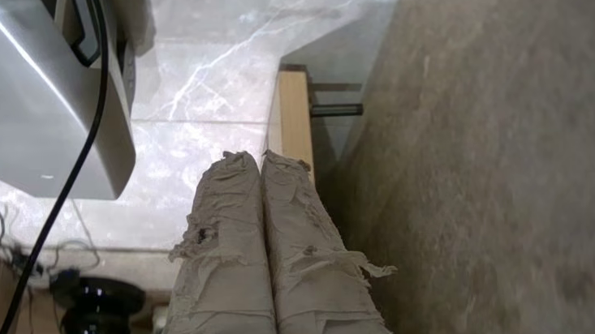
Pixel <549, 25> appears at a camera distance of 16.8 inches.
Pixel <489, 272> appears at a camera distance of 19.0 inches.
Pixel <586, 259> appears at a camera distance of 14.3 inches.
Pixel <196, 140> appears at a camera distance of 39.6 inches.
Pixel <58, 306> appears at a camera distance of 67.8 inches.
